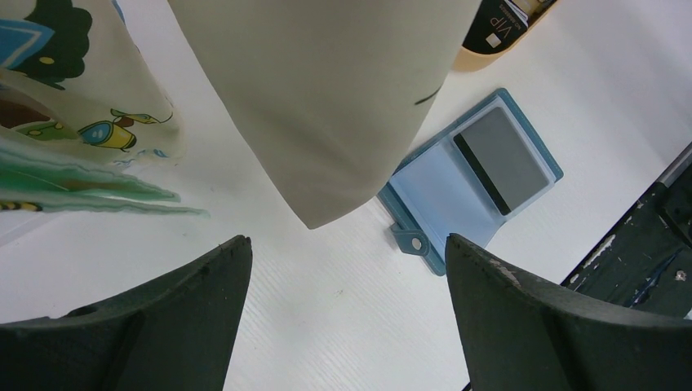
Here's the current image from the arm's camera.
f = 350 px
- end effector to the card holder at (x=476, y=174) axial: 133 millimetres
- the card holder lateral displacement from the gripper axis: right: 114 millimetres
